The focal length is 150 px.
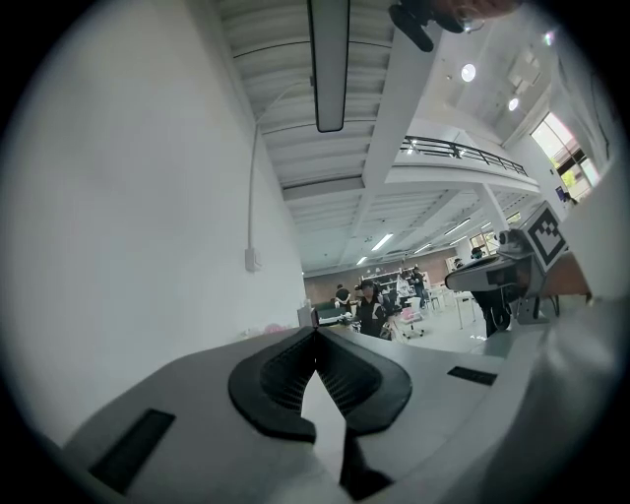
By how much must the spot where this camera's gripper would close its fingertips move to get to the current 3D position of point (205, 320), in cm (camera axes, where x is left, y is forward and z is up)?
(29.1, 20.0, -12.3)

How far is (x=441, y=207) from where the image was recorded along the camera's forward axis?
2858mm

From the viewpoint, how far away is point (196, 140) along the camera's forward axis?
323 millimetres

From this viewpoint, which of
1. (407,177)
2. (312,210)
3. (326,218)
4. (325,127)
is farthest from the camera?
(326,218)

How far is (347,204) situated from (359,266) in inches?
126.03

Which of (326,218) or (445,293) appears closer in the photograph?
(326,218)

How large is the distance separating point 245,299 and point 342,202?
242.7 centimetres

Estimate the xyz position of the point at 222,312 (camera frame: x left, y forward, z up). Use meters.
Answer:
(0.280, 0.389, -0.184)

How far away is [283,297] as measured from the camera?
3.746ft

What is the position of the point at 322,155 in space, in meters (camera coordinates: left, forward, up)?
(-0.084, 1.562, 1.146)

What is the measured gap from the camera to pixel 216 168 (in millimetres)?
445

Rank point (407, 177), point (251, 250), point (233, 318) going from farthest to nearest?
point (407, 177), point (251, 250), point (233, 318)

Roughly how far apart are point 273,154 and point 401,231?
4449 mm

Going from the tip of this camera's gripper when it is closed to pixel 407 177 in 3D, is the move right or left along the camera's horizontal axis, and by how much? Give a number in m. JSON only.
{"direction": "right", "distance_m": 1.358}

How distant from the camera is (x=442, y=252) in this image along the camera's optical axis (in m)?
4.96

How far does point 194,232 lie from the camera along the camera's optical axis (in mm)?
330

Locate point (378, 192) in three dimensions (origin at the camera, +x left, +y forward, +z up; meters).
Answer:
(-0.957, 2.052, 0.904)

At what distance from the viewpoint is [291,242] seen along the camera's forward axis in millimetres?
2149

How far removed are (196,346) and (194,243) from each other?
25.5 cm

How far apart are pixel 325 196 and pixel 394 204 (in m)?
1.82

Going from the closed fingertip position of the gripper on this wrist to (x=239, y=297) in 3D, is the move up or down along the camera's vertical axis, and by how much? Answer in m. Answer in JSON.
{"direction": "down", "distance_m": 0.118}

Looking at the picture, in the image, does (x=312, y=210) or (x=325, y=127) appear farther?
(x=312, y=210)

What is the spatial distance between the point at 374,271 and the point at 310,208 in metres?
3.78

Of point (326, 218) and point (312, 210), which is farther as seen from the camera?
point (326, 218)

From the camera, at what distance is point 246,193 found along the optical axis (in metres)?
0.72

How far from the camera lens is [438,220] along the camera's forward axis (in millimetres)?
3750

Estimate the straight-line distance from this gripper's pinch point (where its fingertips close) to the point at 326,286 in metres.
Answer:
5.23
